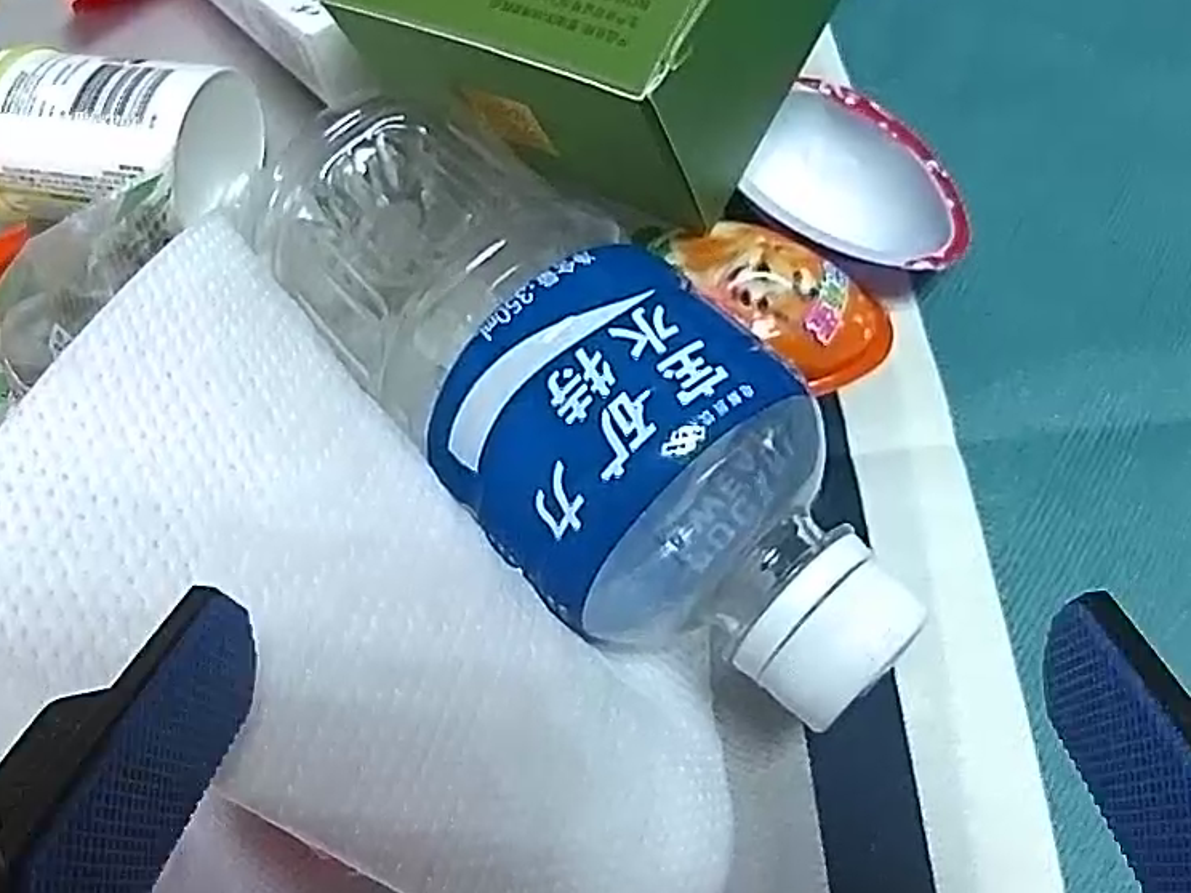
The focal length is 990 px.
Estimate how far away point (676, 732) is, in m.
0.154
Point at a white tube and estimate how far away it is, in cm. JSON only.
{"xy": [85, 132], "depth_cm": 22.6}
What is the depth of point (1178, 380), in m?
0.217
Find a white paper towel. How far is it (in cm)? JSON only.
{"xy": [335, 618], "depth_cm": 12.8}
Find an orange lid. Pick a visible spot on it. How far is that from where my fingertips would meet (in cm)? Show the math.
Where the fingertips would meet: at (639, 591), depth ≈ 13.1 cm
Orange lid: at (785, 309), depth ≈ 21.5 cm
Ahead = object depth − fingertip depth = 21.5 − 13.1 = 8.4 cm
Right of the fingertips ≈ 3.2 cm
Down from the fingertips ≈ -4.0 cm
Straight-line distance = √(ahead² + right² + down²) = √(8.4² + 3.2² + (-4.0)²) = 9.8 cm
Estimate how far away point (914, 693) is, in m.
0.175
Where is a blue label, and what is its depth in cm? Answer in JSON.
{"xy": [578, 397], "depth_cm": 16.0}
